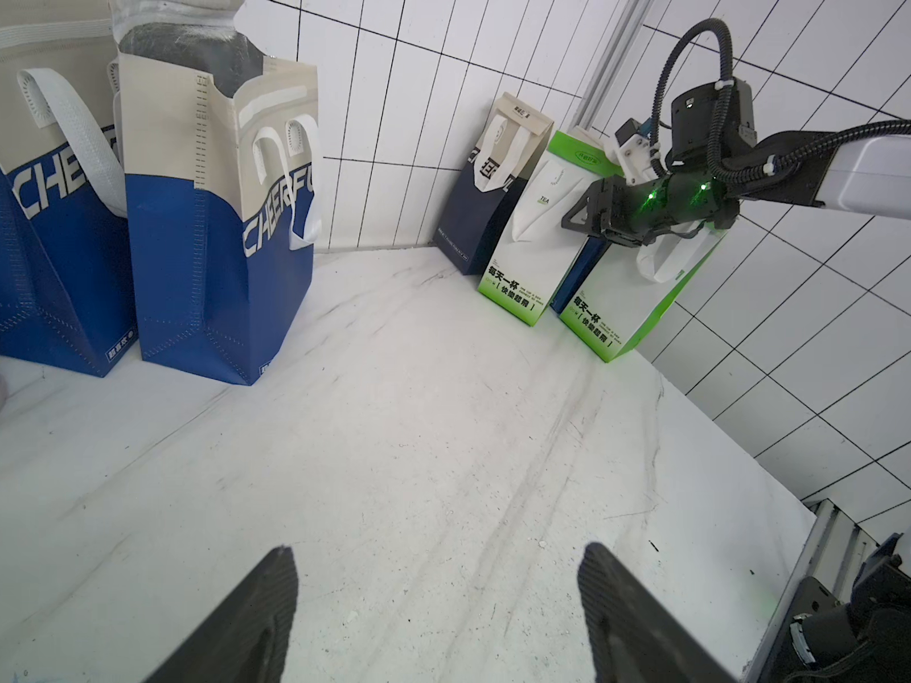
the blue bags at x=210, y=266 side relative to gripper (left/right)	Left
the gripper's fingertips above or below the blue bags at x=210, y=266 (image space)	Below
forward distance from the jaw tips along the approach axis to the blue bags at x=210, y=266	27.1cm
